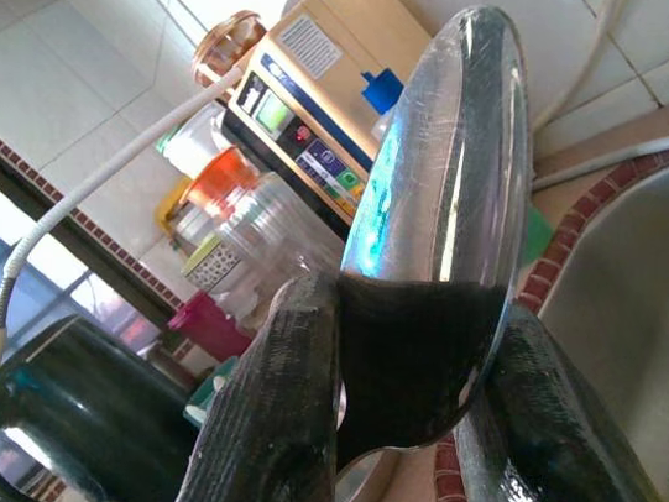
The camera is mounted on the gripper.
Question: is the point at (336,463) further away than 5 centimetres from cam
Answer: yes

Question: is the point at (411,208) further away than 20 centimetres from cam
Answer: no

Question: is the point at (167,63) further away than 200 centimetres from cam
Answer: no

